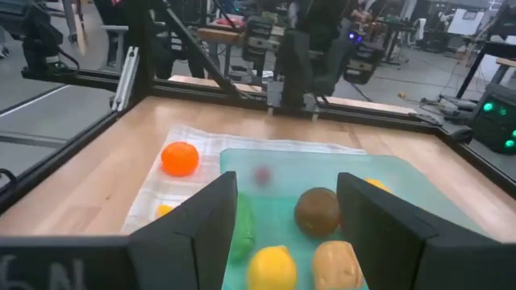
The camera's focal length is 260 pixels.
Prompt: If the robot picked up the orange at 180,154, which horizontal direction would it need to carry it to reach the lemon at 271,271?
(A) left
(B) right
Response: (B)

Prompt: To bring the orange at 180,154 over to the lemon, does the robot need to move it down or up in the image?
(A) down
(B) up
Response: (A)

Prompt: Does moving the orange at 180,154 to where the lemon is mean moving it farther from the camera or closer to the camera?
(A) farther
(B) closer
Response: (B)

